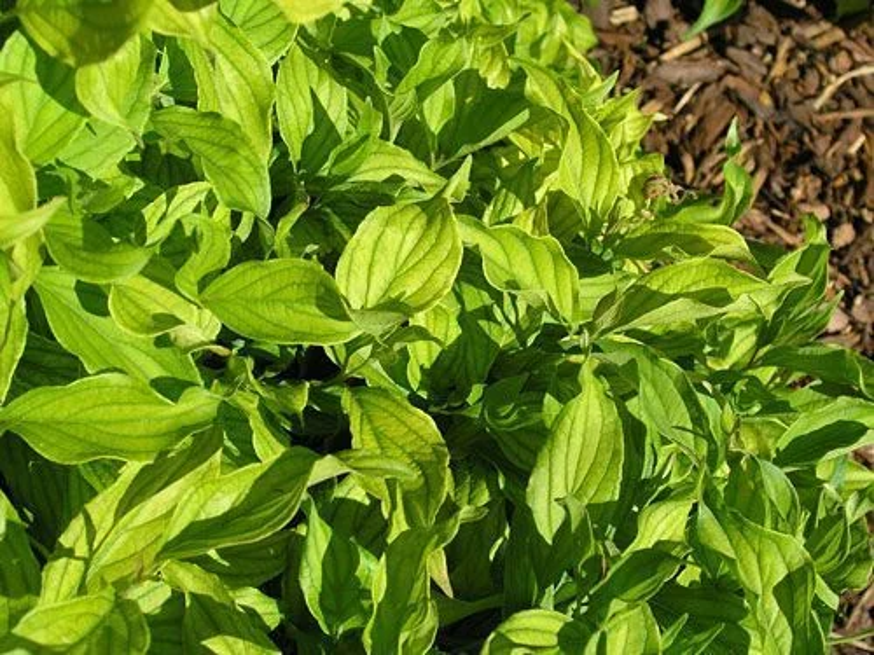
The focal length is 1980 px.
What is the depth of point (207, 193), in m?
0.815
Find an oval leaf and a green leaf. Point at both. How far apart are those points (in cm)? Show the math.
Oval leaf: pixel (280, 303), depth ≈ 77.5 cm
Green leaf: pixel (577, 458), depth ≈ 81.2 cm
Offset in the image plane ≈ 13.5 cm
Depth offset = 81.2 - 77.5 = 3.7 cm
Total distance = sqrt(offset in the image plane^2 + depth offset^2) = sqrt(13.5^2 + 3.7^2) = 14.0 cm
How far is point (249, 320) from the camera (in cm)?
77.8
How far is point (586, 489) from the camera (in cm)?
82.0
